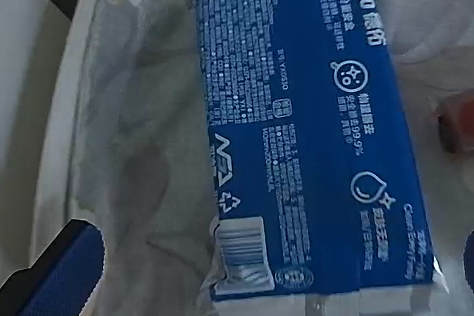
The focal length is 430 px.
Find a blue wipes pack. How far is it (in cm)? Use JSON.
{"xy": [321, 230], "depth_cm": 12.9}
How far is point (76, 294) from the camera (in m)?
0.09
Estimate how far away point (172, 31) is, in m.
0.17
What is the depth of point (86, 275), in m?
0.09
